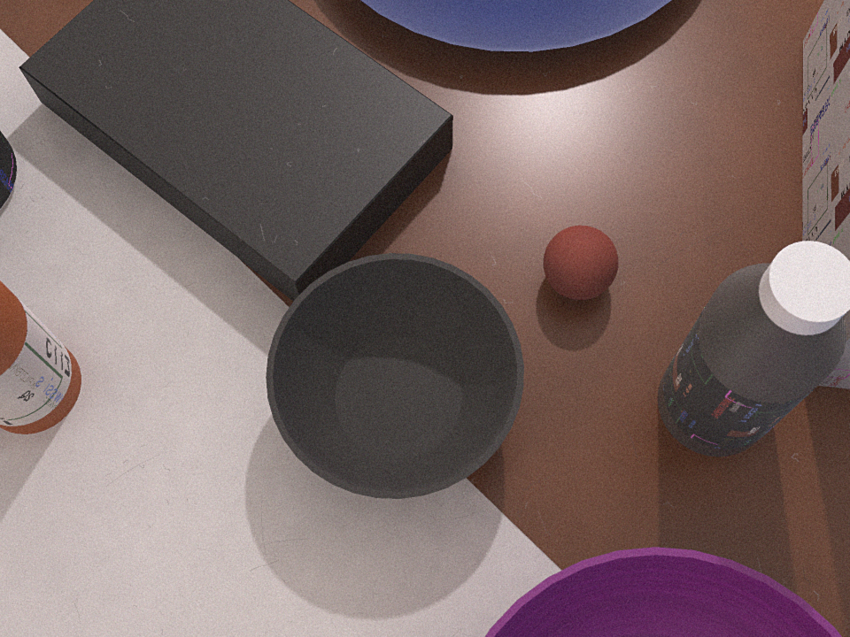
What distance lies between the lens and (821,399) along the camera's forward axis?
50.4 cm

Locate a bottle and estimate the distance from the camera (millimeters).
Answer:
(757,349), 391 millimeters

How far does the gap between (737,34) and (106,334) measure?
0.362m

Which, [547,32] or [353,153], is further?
[547,32]

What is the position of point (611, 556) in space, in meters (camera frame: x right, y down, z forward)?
(0.073, 0.093, 0.425)

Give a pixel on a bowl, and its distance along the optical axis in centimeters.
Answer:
(395,376), 50.7 centimeters

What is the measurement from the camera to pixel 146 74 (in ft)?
1.752

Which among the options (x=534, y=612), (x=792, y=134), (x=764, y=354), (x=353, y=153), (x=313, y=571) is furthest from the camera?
(x=792, y=134)

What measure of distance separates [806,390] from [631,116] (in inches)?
8.12

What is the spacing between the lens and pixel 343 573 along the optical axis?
480mm

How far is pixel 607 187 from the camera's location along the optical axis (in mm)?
546

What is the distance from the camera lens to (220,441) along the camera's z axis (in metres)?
0.502

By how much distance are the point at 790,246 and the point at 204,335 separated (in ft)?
0.908

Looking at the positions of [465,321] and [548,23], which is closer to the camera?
[465,321]

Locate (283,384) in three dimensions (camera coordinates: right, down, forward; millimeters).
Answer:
(-62, 29, 479)

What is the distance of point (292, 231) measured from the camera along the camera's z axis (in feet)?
1.648

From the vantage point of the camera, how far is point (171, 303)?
527mm

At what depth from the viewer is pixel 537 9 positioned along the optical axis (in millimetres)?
572

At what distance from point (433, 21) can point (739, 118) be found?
0.545 feet
